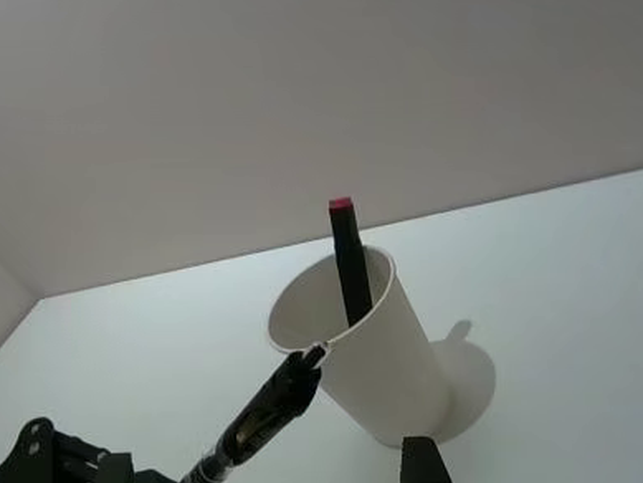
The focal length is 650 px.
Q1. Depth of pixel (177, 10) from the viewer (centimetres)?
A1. 56.4 centimetres

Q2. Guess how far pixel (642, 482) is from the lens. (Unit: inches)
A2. 13.8 inches

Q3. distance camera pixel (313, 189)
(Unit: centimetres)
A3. 65.2 centimetres

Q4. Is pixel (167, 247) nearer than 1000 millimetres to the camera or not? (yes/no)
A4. yes

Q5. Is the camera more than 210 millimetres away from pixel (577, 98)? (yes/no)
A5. yes

